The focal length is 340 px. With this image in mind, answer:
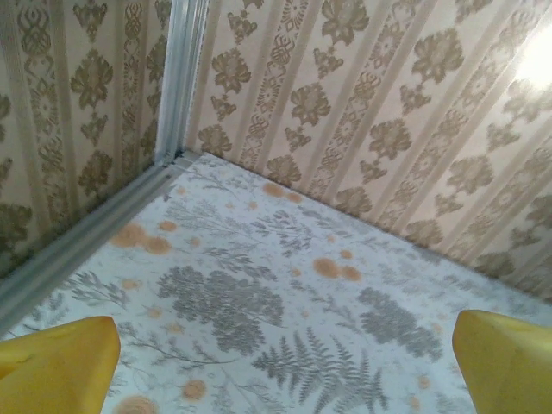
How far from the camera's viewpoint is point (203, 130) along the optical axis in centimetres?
63.1

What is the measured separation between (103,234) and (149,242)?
2.45 inches

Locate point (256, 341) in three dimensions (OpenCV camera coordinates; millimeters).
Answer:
(-25, 152, 380)

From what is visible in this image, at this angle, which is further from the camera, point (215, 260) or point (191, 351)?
point (215, 260)

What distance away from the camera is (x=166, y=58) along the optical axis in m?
0.52

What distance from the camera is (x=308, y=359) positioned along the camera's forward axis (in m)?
0.38

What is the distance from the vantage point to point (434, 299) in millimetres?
525

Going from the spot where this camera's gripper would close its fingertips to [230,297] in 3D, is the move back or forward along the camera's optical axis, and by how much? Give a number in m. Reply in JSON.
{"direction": "forward", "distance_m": 0.320}

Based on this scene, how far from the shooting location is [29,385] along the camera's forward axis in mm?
64

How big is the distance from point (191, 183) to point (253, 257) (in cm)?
17.6

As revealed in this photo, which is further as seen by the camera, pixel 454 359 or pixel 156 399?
pixel 454 359

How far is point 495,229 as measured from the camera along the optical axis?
57.6 cm

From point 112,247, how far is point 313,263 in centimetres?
27.5

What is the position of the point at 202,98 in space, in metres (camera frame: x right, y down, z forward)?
(-0.137, -0.194, 0.596)

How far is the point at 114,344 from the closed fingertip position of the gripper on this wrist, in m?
0.05

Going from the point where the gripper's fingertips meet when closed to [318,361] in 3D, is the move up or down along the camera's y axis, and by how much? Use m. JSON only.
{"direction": "down", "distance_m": 0.143}

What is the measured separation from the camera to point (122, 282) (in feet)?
1.26

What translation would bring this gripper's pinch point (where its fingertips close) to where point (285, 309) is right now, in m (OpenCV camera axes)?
(0.007, 0.094, 0.331)

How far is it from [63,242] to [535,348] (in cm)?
48.9

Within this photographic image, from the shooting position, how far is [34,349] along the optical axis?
7.3 cm

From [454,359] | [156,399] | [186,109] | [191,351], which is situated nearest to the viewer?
[156,399]

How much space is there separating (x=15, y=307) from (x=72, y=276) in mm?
56

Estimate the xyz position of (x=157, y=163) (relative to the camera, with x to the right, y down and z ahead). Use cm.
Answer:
(-22.3, -8.1, 61.5)

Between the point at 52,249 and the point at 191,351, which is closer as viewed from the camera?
the point at 191,351

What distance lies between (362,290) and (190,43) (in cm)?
46.1

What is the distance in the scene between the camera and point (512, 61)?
0.44 m

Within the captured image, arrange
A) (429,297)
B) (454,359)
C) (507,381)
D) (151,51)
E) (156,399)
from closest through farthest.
1. (507,381)
2. (156,399)
3. (454,359)
4. (151,51)
5. (429,297)
